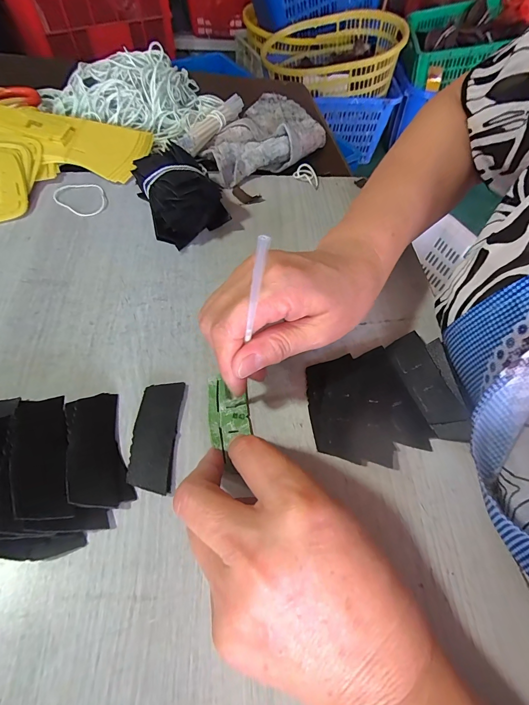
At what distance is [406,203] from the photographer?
0.832 ft

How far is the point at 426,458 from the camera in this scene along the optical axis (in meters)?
0.22

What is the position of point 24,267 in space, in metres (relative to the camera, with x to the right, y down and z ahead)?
(-0.209, -0.074, 0.290)

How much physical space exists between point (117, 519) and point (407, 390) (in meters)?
0.21

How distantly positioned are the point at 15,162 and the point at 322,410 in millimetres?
389

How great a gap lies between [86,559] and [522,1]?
2343 millimetres

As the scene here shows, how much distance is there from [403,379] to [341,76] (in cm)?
168.3

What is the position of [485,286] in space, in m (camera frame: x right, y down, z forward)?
(0.136, -0.041, 0.205)

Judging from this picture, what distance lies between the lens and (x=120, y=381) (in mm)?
240

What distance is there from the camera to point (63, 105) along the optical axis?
0.39 metres

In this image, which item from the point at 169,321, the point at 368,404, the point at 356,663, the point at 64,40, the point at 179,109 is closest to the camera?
the point at 356,663

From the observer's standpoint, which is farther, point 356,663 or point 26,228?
point 26,228

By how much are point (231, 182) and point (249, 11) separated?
81.75 inches

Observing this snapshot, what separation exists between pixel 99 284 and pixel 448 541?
1.044ft

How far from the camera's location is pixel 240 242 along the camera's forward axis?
324mm

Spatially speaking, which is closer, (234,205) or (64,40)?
(234,205)

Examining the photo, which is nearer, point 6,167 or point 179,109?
point 6,167

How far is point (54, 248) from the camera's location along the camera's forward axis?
0.30 m

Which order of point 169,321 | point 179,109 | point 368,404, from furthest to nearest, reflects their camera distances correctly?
point 179,109, point 169,321, point 368,404

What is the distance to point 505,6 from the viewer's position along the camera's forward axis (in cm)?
142.4

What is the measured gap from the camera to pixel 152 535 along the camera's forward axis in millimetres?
193

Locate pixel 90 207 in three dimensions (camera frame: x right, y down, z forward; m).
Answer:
(-0.174, -0.145, 0.332)

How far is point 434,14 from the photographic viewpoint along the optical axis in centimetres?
155.7
